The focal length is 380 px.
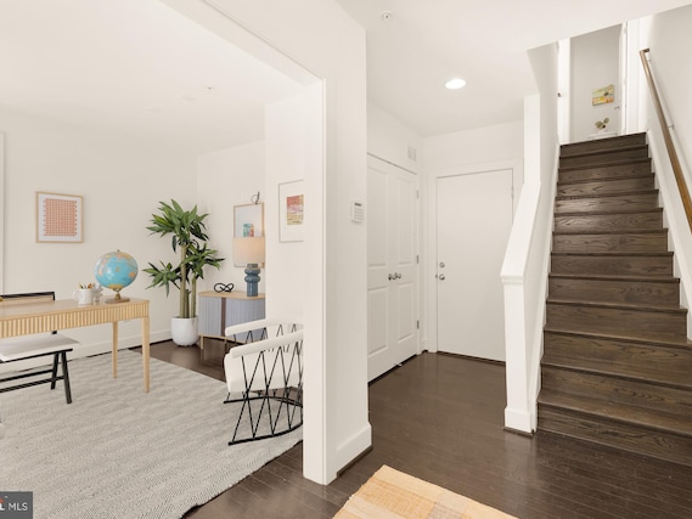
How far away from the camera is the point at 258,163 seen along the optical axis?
4.72m

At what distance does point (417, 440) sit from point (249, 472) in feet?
3.45

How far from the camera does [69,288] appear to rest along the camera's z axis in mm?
4134

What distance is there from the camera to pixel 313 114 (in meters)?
1.97

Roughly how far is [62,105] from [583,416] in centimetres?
496

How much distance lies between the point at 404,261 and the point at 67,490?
10.6 ft

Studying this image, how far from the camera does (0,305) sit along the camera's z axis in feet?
9.09

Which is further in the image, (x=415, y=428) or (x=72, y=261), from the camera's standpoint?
(x=72, y=261)

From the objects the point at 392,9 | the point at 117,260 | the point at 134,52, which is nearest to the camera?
the point at 392,9

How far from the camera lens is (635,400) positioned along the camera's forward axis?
8.14 feet

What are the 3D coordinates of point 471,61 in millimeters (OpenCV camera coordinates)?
(891, -1414, 2713)

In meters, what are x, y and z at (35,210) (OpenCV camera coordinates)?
(-3.22, -0.51, 3.85)

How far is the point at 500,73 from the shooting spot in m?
2.91

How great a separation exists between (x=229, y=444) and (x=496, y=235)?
10.7 ft

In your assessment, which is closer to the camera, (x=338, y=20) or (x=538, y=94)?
(x=338, y=20)

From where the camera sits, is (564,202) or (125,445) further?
(564,202)

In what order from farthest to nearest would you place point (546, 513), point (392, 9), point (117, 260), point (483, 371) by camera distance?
point (483, 371), point (117, 260), point (392, 9), point (546, 513)

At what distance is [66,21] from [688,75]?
158 inches

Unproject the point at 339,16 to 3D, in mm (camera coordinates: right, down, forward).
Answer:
(-35, -1326, 2058)

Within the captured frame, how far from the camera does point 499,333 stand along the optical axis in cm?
410

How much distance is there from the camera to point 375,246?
141 inches

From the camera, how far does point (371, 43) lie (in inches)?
97.1

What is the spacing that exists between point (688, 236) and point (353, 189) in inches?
93.6
